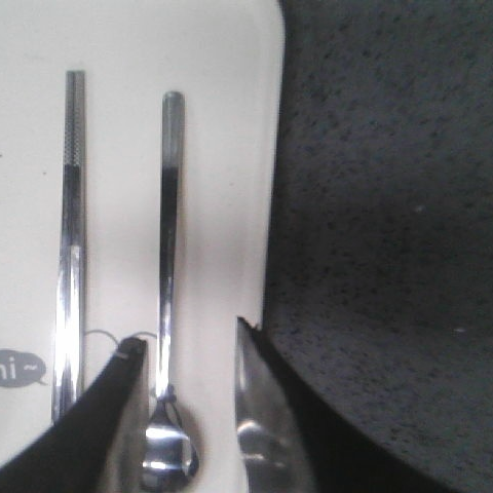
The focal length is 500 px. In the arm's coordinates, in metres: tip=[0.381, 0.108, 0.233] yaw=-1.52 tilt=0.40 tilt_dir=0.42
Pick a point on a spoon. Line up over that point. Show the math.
Spoon: pixel (171, 464)
Spot straight below the gripper: (233, 309)
Gap right in the picture ~ -0.030 m
Gap up in the picture ~ -0.070 m
Picture right, in the arm's axes = (cos(yaw), sin(yaw)) = (cos(-1.52), sin(-1.52)) = (0.051, -0.999)
Picture up, in the arm's axes = (-sin(yaw), cos(yaw)) = (0.999, 0.051)
Move = gap right * picture right + gap up * picture up = -0.030 * (0.051, -0.999) + (-0.070) * (0.999, 0.051) = (-0.071, 0.026) m
Target = tip + move = (0.381, 0.108) + (-0.071, 0.026) = (0.310, 0.134) m
Distance to move = sqrt((-0.071)**2 + 0.026**2) = 0.076 m
Lined up before moving (within 0.02 m)? 0.076 >= 0.02, so no
